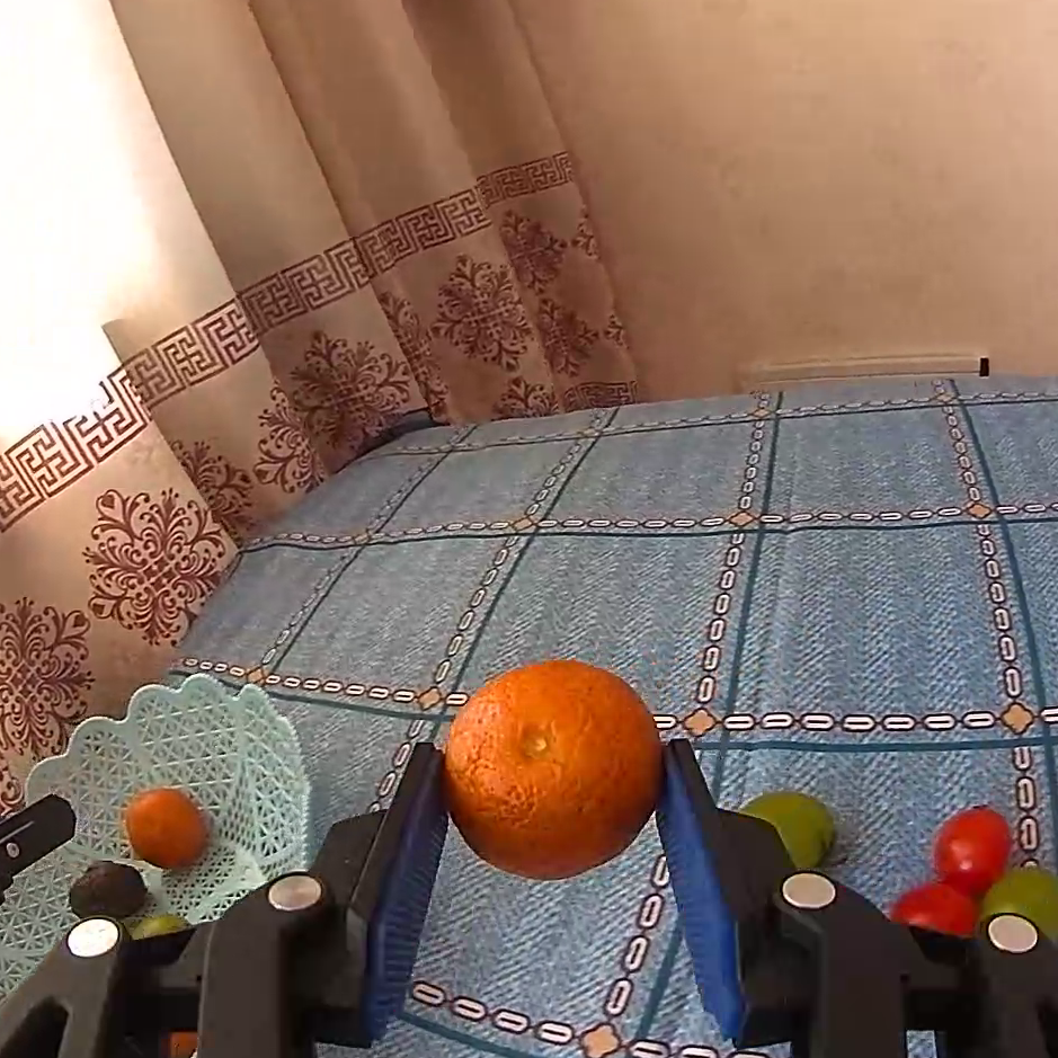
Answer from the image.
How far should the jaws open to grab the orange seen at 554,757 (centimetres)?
approx. 3.6 cm

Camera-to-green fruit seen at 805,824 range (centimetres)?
approx. 18.8 cm

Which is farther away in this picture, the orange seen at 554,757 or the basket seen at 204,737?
the basket

